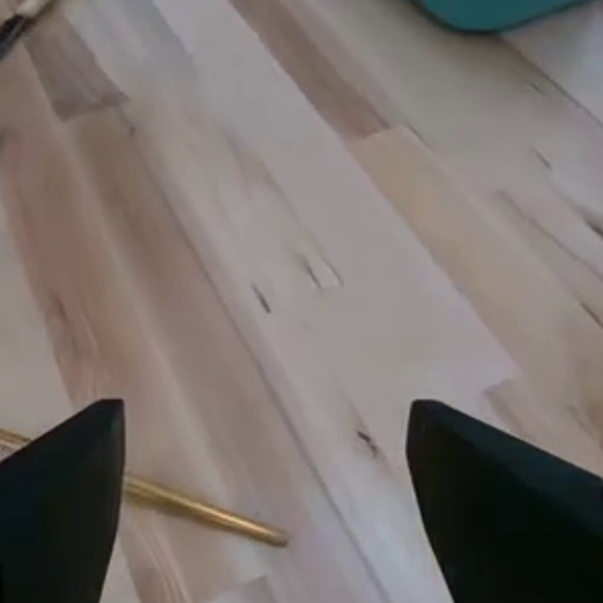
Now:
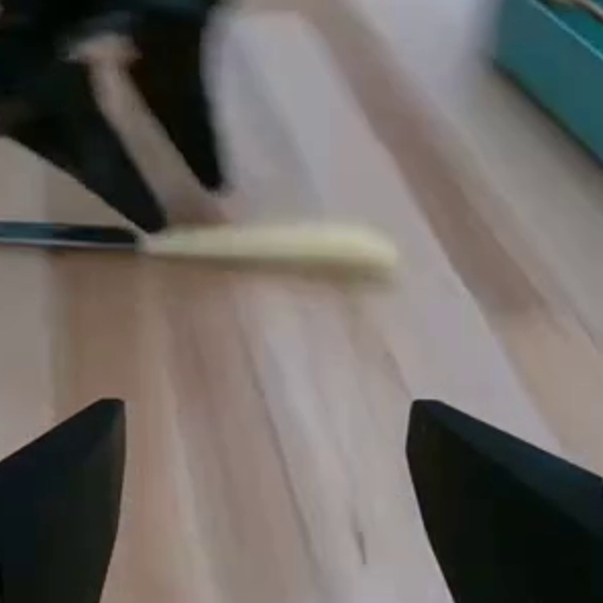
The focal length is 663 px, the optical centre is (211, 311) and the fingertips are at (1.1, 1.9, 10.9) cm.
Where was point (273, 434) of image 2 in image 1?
[190, 246]
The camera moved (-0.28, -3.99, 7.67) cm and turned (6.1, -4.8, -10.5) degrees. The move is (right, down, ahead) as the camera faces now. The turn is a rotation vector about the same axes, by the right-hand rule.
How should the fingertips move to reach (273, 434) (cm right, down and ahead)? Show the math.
Same point in image 1: (190, 246)
Lens distortion: small
With the camera's turn undone = (190, 246) rotated by (-6.1, 4.8, 10.5) degrees = (251, 319)
Disparity in y = 319 - 434 = -115 px
Pixels from centre = 319 - 311 = 8 px
Depth = (focal length * move down - pixels from centre * move ahead) / disparity = (663 * (-3.99) - 8 * 7.67) / (-115) = (-2645.37 - 61.36) / (-115) = -2706.73 / (-115) = 23.5 cm
Right of the camera = (x - centre x) * depth / focal length = (273 - 211) * 23.5 / 663 = 2.2 cm
Down from the camera = (y - centre y) * depth / focal length = (434 - 311) * 23.5 / 663 = 4.4 cm
From the fingertips = (right, down, depth) - fingertips = (2.2, 4.4, 23.5) - (1.1, 1.9, 10.9) = (1.1, 2.5, 12.6) cm
Would closing now pinch that exact spot? no
